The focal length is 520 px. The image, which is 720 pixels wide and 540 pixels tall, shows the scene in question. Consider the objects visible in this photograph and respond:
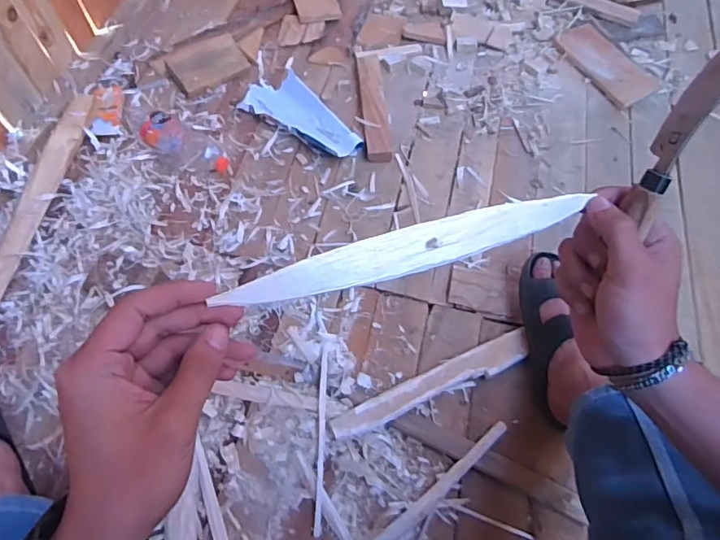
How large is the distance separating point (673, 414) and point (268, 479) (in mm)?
529

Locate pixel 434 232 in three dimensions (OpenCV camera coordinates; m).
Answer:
(0.045, -0.023, 0.316)

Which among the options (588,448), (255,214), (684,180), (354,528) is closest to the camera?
(588,448)

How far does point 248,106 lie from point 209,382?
875mm

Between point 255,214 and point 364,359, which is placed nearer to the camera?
point 364,359

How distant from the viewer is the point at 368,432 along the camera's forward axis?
0.741m

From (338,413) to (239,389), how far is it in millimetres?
148

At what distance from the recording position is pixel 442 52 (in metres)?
1.155

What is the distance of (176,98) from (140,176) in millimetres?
208

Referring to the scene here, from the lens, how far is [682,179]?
101.3 cm

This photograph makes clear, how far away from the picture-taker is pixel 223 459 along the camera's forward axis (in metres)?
0.713

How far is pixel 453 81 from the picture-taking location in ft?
3.656

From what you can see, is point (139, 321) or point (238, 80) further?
point (238, 80)

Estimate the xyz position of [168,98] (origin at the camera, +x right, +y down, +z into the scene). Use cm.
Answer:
(-38.7, -34.5, 104.7)

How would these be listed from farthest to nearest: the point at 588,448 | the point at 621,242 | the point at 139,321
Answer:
the point at 588,448
the point at 621,242
the point at 139,321

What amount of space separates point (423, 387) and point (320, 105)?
0.588 metres

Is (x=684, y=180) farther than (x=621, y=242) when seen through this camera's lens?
Yes

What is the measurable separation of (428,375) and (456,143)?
0.498 meters

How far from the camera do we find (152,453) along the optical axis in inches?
9.55

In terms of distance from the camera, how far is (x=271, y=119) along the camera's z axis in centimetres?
102.4

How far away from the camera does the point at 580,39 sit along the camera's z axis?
1165mm

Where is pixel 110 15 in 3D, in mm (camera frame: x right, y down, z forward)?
(-534, -544, 1111)

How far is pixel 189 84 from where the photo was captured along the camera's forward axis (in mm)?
1050
